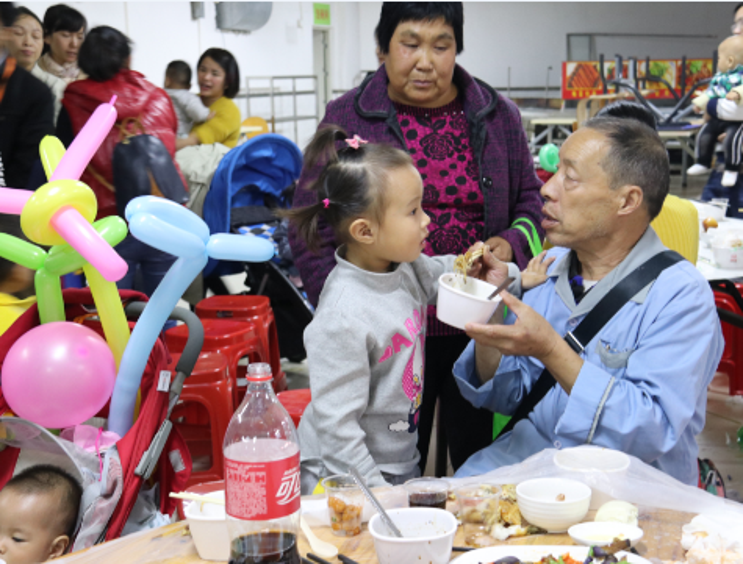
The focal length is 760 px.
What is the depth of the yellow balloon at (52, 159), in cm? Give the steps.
Opposite edges: (49, 134), (48, 180)
Physical size: about 11.7 cm
Apparent size = sqrt((49 - 48)^2 + (180 - 134)^2) = 46 px
Distance = focal length * physical size / apparent size = 760 * 11.7 / 46 = 193.3 cm
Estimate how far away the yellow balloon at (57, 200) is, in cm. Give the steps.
Opposite edges: (21, 212), (96, 212)
Physical size: about 16.6 cm
Apparent size = 96 - 21 = 75 px
Distance = focal length * physical size / apparent size = 760 * 16.6 / 75 = 168.2 cm
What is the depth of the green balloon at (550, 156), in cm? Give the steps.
Opposite edges: (549, 143), (549, 172)
Physical size: about 17.2 cm
Apparent size = 172 - 143 = 29 px
Distance = focal length * physical size / apparent size = 760 * 17.2 / 29 = 450.8 cm
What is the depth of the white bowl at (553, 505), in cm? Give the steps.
Opposite edges: (516, 499), (590, 499)
Physical size: about 12.5 cm
Apparent size = 590 - 516 = 74 px
Distance = focal length * physical size / apparent size = 760 * 12.5 / 74 = 128.4 cm
